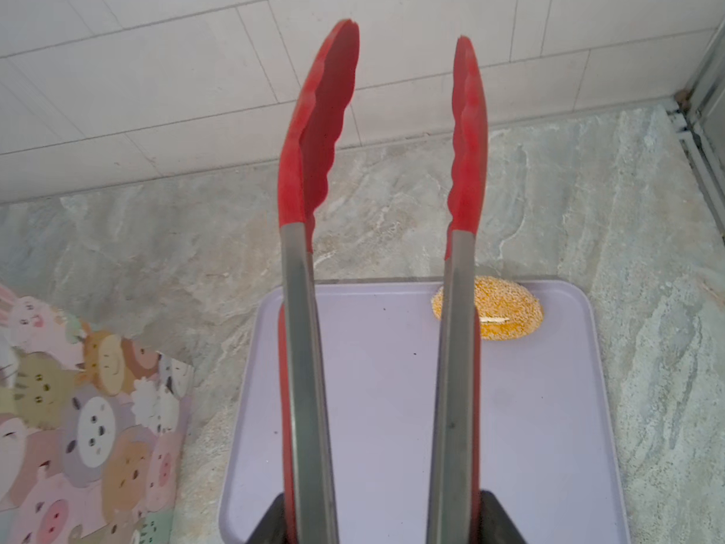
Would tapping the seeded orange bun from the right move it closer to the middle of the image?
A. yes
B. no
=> A
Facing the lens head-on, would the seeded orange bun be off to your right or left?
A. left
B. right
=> A
